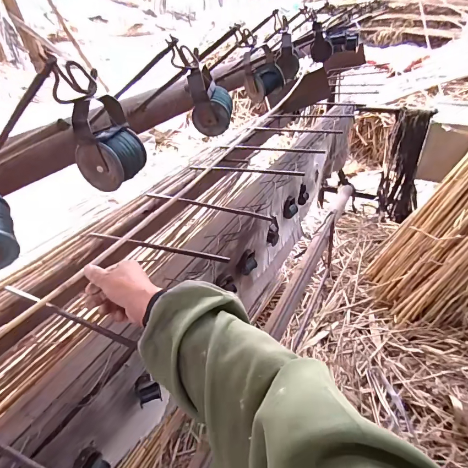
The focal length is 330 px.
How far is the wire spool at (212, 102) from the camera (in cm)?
41.6
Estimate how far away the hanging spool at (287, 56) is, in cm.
62.9
